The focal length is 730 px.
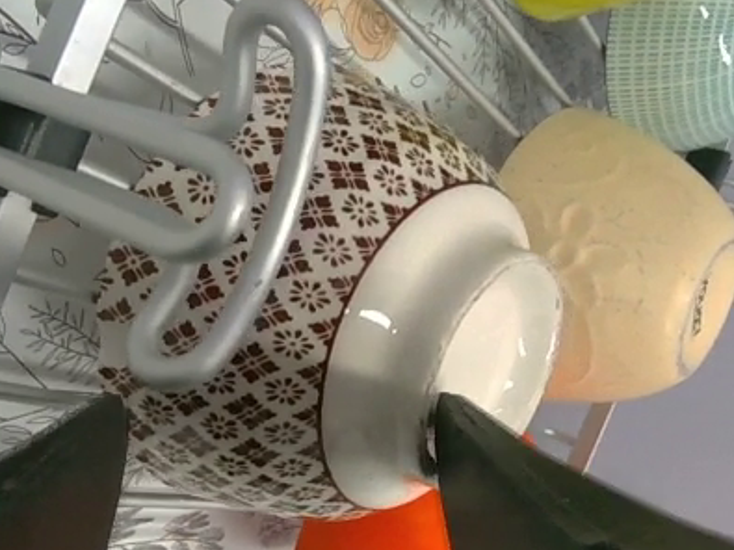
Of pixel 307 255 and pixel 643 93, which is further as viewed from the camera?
pixel 643 93

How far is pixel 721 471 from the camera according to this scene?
0.38 metres

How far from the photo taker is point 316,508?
0.468 feet

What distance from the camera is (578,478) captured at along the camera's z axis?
9.6 centimetres

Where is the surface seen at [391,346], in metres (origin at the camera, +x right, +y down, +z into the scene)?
(0.004, 0.013, 0.130)

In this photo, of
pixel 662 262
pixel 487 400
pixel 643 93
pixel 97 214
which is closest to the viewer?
pixel 97 214

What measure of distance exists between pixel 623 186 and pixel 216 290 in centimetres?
16.4

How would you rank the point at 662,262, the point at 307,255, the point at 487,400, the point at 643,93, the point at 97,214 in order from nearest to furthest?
1. the point at 97,214
2. the point at 307,255
3. the point at 487,400
4. the point at 662,262
5. the point at 643,93

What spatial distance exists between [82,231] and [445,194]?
0.349 feet

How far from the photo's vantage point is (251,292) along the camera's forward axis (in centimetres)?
10.8

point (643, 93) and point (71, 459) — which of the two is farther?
point (643, 93)

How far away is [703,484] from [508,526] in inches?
13.44

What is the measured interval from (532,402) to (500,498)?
0.251ft

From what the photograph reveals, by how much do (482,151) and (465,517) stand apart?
0.26 meters

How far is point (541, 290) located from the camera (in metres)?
0.15

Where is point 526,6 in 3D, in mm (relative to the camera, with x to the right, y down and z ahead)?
(45, -76, 218)

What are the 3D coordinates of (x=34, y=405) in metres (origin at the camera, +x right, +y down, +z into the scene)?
(-0.094, 0.037, 0.196)

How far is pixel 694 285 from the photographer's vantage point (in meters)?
0.24

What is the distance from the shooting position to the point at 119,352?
135 millimetres

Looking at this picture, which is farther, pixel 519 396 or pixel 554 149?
pixel 554 149

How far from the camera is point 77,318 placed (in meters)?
0.20

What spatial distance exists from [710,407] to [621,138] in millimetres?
188

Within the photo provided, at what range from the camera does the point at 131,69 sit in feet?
0.62
